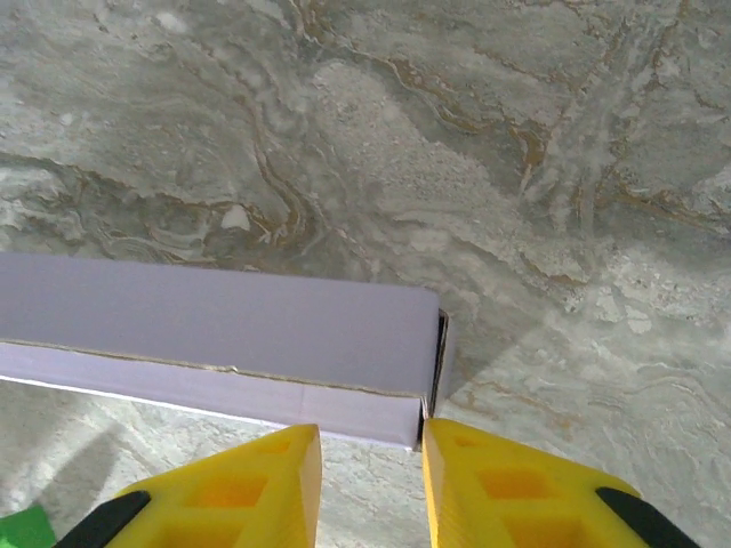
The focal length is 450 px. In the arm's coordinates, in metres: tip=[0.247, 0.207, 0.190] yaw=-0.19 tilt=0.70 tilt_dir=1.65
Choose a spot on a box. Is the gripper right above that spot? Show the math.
Box: pixel (346, 356)
Spot straight below the gripper: (438, 401)
Offset right in the picture ≈ -0.012 m
Offset up in the picture ≈ 0.020 m
Picture right, in the arm's axes = (cos(yaw), sin(yaw)) = (cos(-0.19), sin(-0.19)) = (0.982, -0.189)
Picture up, in the arm's axes = (-sin(yaw), cos(yaw)) = (0.189, 0.982)
Move = offset right × picture right + offset up × picture up = -0.012 × (0.982, -0.189) + 0.020 × (0.189, 0.982) = (-0.008, 0.022) m
Target = tip + move = (0.247, 0.207) + (-0.008, 0.022) = (0.239, 0.229) m
Distance to move = √((-0.008)² + 0.022²) = 0.023 m
Lined up (within 0.02 m)? 0.023 ≥ 0.02, so no
